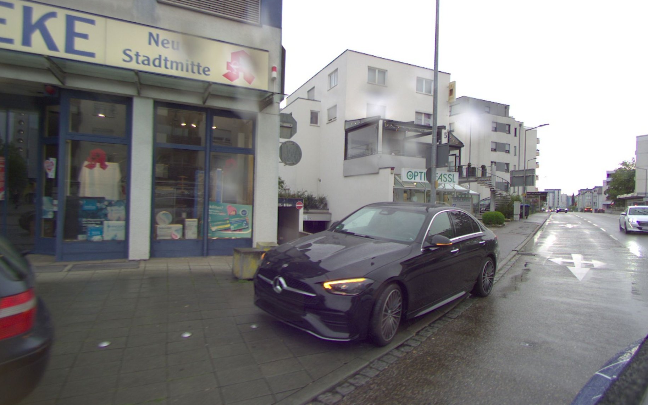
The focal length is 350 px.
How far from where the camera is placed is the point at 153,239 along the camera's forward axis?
7.24m

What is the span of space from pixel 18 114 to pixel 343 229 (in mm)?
8694

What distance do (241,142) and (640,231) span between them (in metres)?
22.1

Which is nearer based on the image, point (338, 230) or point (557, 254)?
point (338, 230)

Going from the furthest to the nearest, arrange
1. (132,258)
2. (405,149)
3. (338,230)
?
(405,149), (132,258), (338,230)

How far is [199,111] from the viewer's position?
304 inches

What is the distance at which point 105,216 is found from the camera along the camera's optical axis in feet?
22.8

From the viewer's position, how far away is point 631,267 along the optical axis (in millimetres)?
8318

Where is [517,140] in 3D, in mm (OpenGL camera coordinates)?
(30302, 9366, -54963)

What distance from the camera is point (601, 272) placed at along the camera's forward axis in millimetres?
7679

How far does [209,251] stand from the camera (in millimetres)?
7451

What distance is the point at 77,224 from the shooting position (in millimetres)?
6705

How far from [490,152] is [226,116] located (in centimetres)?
5084

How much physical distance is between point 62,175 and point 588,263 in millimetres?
11909

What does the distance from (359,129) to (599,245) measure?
18557mm

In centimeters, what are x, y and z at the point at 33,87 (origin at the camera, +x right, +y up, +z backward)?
(-537, 206, -650)

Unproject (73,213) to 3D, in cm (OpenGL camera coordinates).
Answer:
(-474, -20, -667)

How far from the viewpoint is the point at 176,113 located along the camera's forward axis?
768cm

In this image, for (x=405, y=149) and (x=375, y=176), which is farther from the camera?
(x=405, y=149)

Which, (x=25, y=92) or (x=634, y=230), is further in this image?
(x=634, y=230)

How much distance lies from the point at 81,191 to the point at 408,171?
62.3 ft

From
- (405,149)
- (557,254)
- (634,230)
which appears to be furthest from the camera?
(405,149)

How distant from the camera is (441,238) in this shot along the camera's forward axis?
14.3 ft
